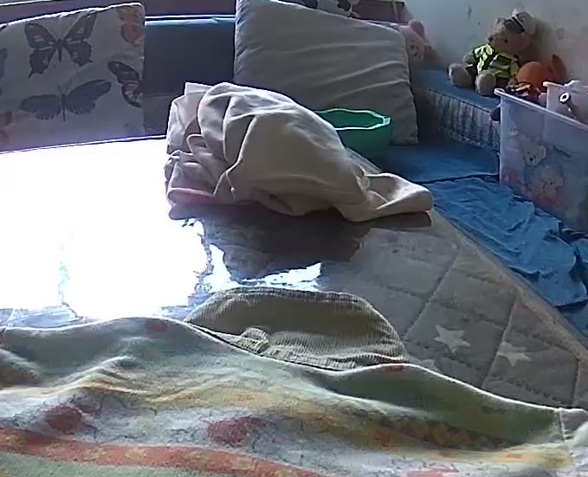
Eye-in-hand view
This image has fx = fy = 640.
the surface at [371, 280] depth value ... 41 cm
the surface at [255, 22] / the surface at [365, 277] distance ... 173 cm
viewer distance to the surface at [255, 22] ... 198 cm
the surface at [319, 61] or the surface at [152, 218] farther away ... The surface at [319, 61]
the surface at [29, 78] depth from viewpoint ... 173 cm
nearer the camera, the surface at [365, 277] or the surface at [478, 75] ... The surface at [365, 277]
